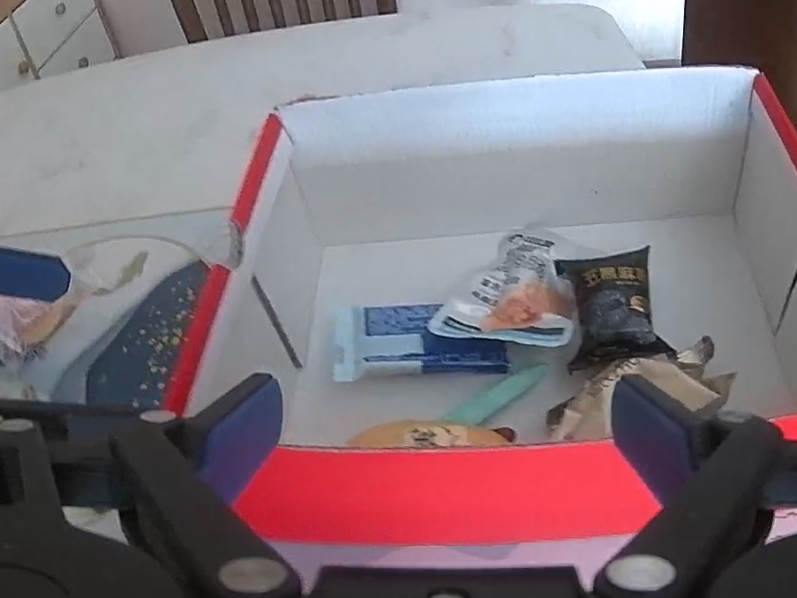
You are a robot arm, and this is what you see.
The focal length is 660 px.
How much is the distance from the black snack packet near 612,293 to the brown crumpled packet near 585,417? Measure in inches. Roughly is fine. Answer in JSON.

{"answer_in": 3}

